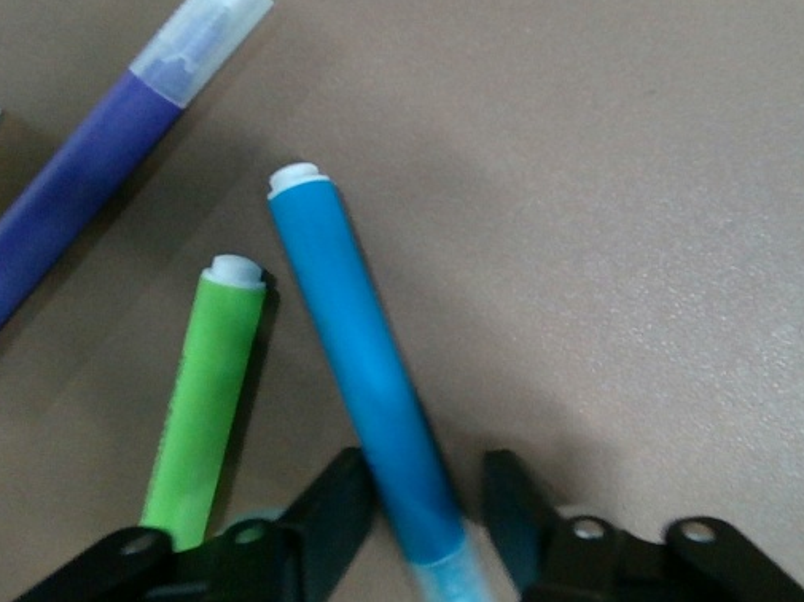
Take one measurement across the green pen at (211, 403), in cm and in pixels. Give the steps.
Actual size: about 1.4 cm
Edges: (172, 394), (235, 410)
Size in pixels = sqrt((235 - 172)^2 + (410 - 394)^2) = 65 px
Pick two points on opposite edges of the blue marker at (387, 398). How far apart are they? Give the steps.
Actual size: about 1.5 cm
Edges: (351, 413), (412, 389)
Size in pixels = sqrt((412 - 351)^2 + (413 - 389)^2) = 66 px
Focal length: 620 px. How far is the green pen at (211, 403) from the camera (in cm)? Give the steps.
Distance from the camera = focal length * actual size / size in pixels = 620 * 1.4 / 65 = 13.4 cm
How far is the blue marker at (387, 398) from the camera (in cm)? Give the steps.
Distance from the camera = focal length * actual size / size in pixels = 620 * 1.5 / 66 = 14.1 cm
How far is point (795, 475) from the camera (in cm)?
14.6
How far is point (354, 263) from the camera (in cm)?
14.0
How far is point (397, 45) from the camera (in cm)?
14.8
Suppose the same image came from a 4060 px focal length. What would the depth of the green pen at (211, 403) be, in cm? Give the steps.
Distance from the camera = focal length * actual size / size in pixels = 4060 * 1.4 / 65 = 87.4 cm
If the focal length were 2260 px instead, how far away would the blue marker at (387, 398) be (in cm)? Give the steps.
Distance from the camera = focal length * actual size / size in pixels = 2260 * 1.5 / 66 = 51.4 cm
